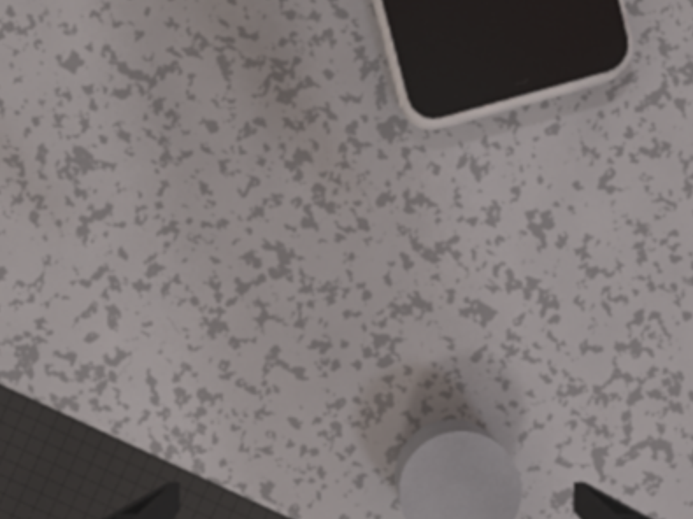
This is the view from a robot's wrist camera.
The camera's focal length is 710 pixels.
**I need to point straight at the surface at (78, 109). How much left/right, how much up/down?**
9.6 cm to the left and 10.4 cm up should do it.

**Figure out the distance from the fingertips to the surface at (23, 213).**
Distance is 15.3 cm.

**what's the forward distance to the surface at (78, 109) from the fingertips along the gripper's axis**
Roughly 7.4 cm ahead of the tips.

